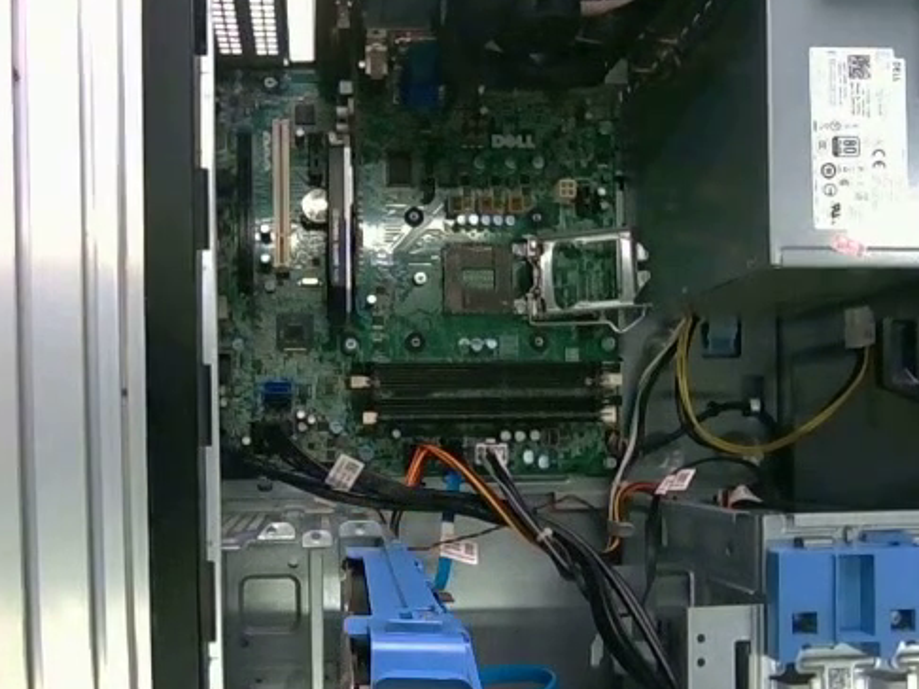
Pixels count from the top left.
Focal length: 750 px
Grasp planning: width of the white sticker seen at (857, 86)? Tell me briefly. That'd be about 0.042 metres.
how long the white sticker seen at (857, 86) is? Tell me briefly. 0.082 metres, roughly.
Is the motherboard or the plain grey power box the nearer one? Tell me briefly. The plain grey power box is in front.
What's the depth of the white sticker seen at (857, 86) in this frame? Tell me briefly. It's about 0.317 metres away.
